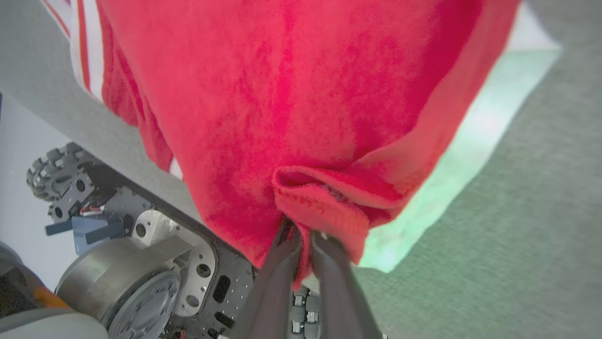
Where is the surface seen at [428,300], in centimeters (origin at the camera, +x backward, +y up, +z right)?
(-11.2, -6.4, 6.3)

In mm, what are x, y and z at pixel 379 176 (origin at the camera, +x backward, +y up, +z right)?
(-92, -3, 32)

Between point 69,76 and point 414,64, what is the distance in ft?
0.659

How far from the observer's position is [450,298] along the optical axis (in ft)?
0.353

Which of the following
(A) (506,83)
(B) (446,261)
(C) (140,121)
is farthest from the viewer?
(C) (140,121)

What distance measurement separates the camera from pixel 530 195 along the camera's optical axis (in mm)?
86

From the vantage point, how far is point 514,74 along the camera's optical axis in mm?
77

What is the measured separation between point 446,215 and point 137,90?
16.2 centimetres

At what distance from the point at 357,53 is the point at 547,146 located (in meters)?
0.077

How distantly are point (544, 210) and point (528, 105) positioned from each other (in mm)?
41

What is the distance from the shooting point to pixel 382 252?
0.365 ft

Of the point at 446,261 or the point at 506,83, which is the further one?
the point at 446,261

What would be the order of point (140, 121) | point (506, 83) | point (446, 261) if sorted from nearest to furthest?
point (506, 83) → point (446, 261) → point (140, 121)

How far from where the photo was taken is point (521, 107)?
0.261ft

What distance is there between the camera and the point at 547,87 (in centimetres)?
7.6

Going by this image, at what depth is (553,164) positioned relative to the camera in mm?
81

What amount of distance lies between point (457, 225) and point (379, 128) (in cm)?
5.4

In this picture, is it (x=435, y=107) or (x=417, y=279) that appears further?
(x=417, y=279)

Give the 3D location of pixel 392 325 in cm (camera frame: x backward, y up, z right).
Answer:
(-12.4, -8.5, 5.1)

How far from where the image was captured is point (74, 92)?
0.146 m

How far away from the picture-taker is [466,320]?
0.356ft

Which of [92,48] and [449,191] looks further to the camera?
[92,48]

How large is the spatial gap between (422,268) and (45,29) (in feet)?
0.862
